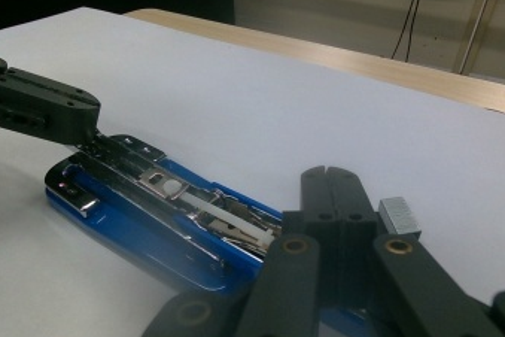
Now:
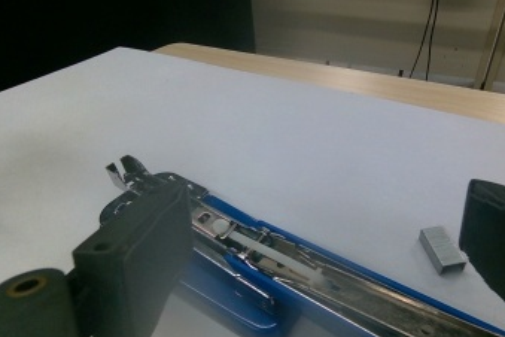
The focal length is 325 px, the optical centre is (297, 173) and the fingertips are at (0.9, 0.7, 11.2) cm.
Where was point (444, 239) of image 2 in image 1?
[403, 209]
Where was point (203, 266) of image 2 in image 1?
[153, 228]
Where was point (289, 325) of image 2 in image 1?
[239, 288]
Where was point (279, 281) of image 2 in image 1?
[227, 241]
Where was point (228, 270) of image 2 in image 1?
[179, 232]
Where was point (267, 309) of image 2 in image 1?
[216, 272]
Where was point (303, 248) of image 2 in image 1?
[255, 210]
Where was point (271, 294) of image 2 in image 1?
[222, 257]
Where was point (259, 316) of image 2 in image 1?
[209, 279]
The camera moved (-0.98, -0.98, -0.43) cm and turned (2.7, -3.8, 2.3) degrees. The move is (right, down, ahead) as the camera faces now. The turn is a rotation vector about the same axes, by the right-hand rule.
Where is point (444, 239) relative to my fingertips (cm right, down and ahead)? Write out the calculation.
Same point in image 1: (403, 209)
Lens distortion: small
Corrected for the turn = (403, 209) rotated by (-2.7, 3.8, -2.3) degrees = (430, 221)
Shift in y = 221 - 239 = -18 px
Pixels from centre = 221 - 173 = 48 px
Depth = (focal length · move down - pixels from centre · move ahead) / shift = (325 · (-0.98) - 48 · (-0.43)) / (-18) = (-318.5 - (-20.64)) / (-18) = -297.86 / (-18) = 16.5 cm
Right of the camera = (x - centre x) · depth / focal length = (444 - 297) · 16.5 / 325 = 7.5 cm
Down from the camera = (y - centre y) · depth / focal length = (239 - 173) · 16.5 / 325 = 3.4 cm
Offset = (right, down, depth) - fingertips = (7.5, 3.4, 16.5) - (0.9, 0.7, 11.2) = (6.6, 2.7, 5.3) cm
Between the fingers? no
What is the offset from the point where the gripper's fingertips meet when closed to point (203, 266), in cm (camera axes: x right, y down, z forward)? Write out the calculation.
Same point in image 1: (153, 228)
Lens distortion: small
Corrected for the turn = (153, 228) rotated by (-2.7, 3.8, -2.3) degrees = (179, 247)
Shift in x = 179 - 203 = -24 px
Pixels from centre = 179 - 297 = -118 px
Depth = (focal length · move right - pixels from centre · move ahead) / shift = (325 · (-0.98) - (-118) · (-0.43)) / (-24) = (-318.5 - 50.74) / (-24) = -369.24 / (-24) = 15.4 cm
Right of the camera = (x - centre x) · depth / focal length = (203 - 297) · 15.4 / 325 = -4.5 cm
Down from the camera = (y - centre y) · depth / focal length = (266 - 173) · 15.4 / 325 = 4.4 cm
Offset = (right, down, depth) - fingertips = (-4.5, 4.4, 15.4) - (0.9, 0.7, 11.2) = (-5.4, 3.7, 4.2) cm
Between the fingers? no
